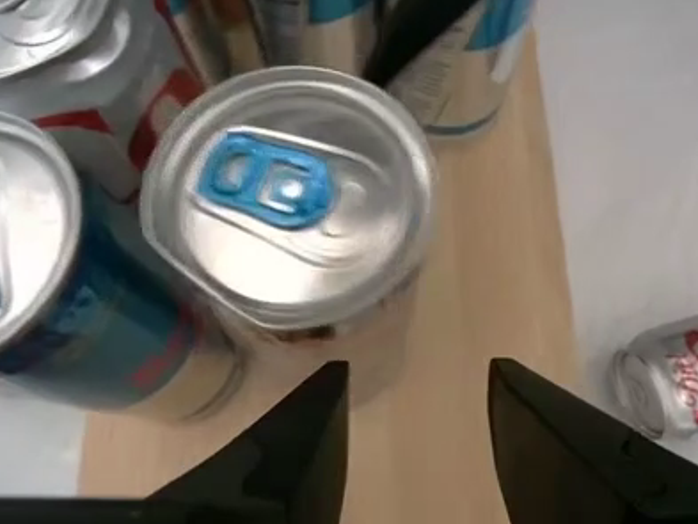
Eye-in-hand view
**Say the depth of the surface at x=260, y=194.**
approximately 4.1 inches

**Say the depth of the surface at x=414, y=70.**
approximately 8.3 inches

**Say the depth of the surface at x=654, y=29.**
approximately 17.5 inches

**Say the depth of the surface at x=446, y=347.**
approximately 8.9 inches

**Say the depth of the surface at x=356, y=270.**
approximately 3.9 inches

